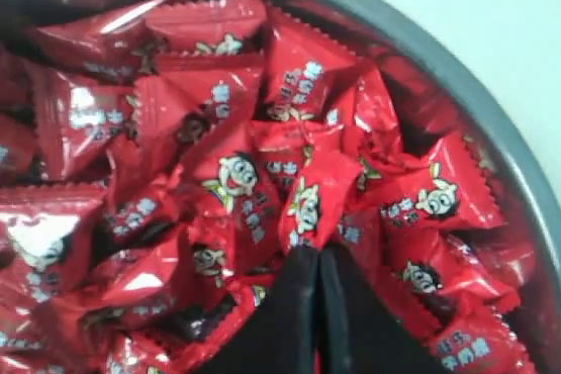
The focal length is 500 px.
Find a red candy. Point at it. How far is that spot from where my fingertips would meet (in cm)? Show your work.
Where the fingertips would meet: at (319, 280), depth ~ 12.0 cm
Red candy: at (216, 27), depth ~ 13.2 cm
Forward = object depth - fingertip depth = 13.2 - 12.0 = 1.2 cm
Right of the fingertips ~ -2.7 cm
Down from the fingertips ~ -6.4 cm
Distance = sqrt(forward**2 + right**2 + down**2) = sqrt(1.2**2 + (-2.7)**2 + (-6.4)**2) = 7.0 cm
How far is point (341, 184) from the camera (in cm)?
11.9
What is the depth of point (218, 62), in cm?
13.5
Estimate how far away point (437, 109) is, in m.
0.147
